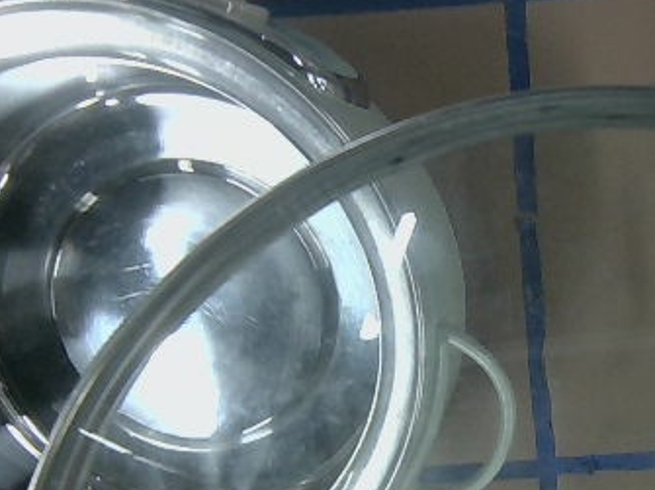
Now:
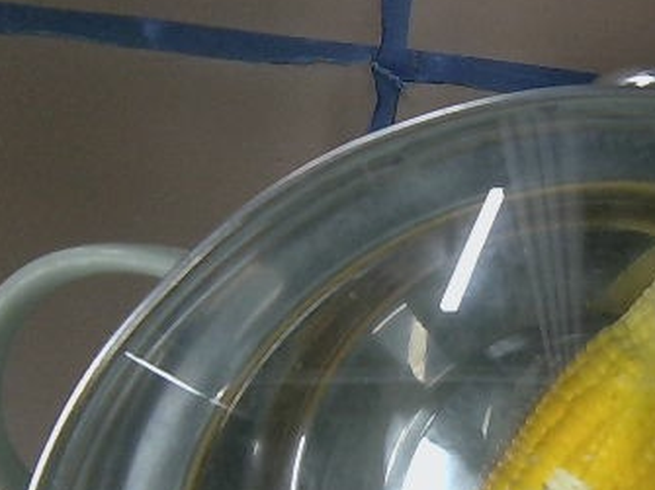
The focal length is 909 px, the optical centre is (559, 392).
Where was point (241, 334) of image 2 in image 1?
out of view
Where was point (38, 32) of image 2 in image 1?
out of view
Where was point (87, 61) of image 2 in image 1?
out of view
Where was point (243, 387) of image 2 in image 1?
out of view
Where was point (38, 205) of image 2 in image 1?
out of view
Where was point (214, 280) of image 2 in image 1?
out of view
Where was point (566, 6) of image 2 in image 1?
out of view
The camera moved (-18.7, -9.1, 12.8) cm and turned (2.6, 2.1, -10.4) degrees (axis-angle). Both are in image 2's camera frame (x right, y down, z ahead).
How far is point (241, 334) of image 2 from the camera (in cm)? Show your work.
Match in image 1: out of view, so can't triangulate
Estimated depth: about 19.7 cm
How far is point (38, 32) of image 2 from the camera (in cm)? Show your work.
Match in image 1: out of view, so can't triangulate
Estimated depth: about 29.4 cm
